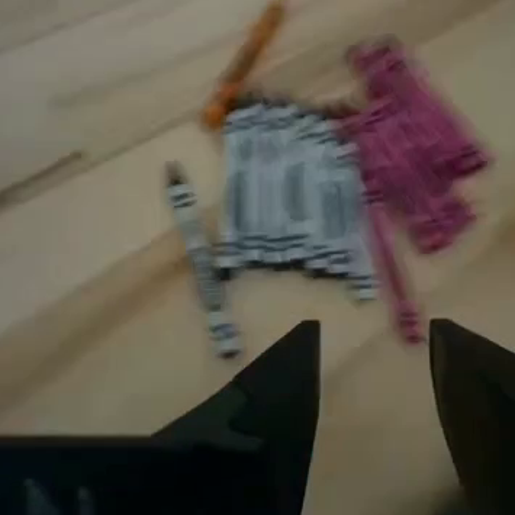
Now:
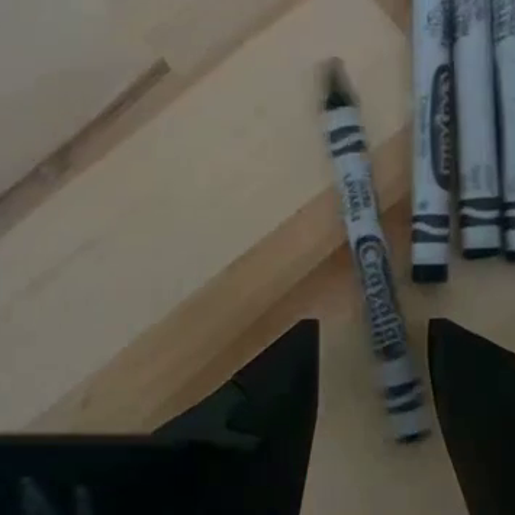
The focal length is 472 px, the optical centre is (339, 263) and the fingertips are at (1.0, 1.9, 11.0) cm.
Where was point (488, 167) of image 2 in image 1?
[258, 221]
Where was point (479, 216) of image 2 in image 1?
[253, 244]
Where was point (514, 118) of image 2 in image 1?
[272, 199]
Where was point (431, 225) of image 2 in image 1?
[229, 247]
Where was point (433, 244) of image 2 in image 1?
[230, 257]
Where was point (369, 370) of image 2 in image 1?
[201, 316]
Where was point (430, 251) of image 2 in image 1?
[229, 261]
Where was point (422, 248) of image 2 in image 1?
[225, 259]
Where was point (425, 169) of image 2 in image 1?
[229, 220]
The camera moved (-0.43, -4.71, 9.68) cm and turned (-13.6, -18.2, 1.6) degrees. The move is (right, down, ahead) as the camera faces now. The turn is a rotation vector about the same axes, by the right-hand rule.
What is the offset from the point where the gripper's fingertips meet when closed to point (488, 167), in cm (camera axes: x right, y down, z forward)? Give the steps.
Match in image 1: (258, 221)
Lens distortion: small
Corrected for the turn = (258, 221) rotated by (13.6, 18.2, -1.6) degrees = (407, 103)
Parallax in x = 407 - 488 = -81 px
Pixels from centre = 407 - 339 = 68 px
Depth = (focal length · move right - pixels from centre · move ahead) / parallax = (472 · (-0.43) - 68 · 9.68) / (-81) = (-202.96 - 658.24) / (-81) = -861.2 / (-81) = 10.6 cm
Right of the camera = (x - centre x) · depth / focal length = (488 - 339) · 10.6 / 472 = 3.3 cm
Down from the camera = (y - centre y) · depth / focal length = (167 - 263) · 10.6 / 472 = -2.2 cm
Offset = (right, down, depth) - fingertips = (3.3, -2.2, 10.6) - (1.0, 1.9, 11.0) = (2.3, -4.1, -0.4) cm
Between the fingers? no
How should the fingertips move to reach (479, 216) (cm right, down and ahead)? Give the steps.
Match in image 1: (253, 244)
Lens distortion: small
Corrected for the turn = (253, 244) rotated by (13.6, 18.2, -1.6) degrees = (402, 128)
Parallax in y = 128 - 216 = -88 px
Pixels from centre = 128 - 263 = -135 px
Depth = (focal length · move down - pixels from centre · move ahead) / parallax = (472 · (-4.71) - (-135) · 9.68) / (-88) = (-2223.12 - (-1306.8)) / (-88) = -916.32 / (-88) = 10.4 cm
Right of the camera = (x - centre x) · depth / focal length = (479 - 339) · 10.4 / 472 = 3.1 cm
Down from the camera = (y - centre y) · depth / focal length = (216 - 263) · 10.4 / 472 = -1.0 cm
Offset = (right, down, depth) - fingertips = (3.1, -1.0, 10.4) - (1.0, 1.9, 11.0) = (2.1, -2.9, -0.6) cm
Between the fingers? no
